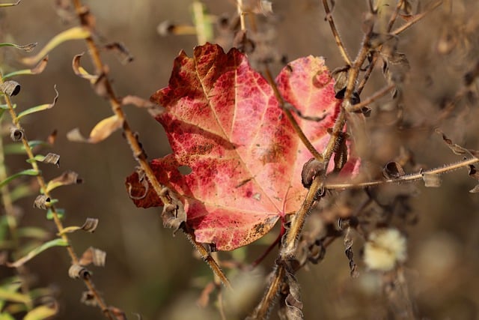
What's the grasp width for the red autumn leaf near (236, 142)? ~83 mm
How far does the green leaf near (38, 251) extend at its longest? ~25 mm
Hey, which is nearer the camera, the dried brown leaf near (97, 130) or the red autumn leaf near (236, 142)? the dried brown leaf
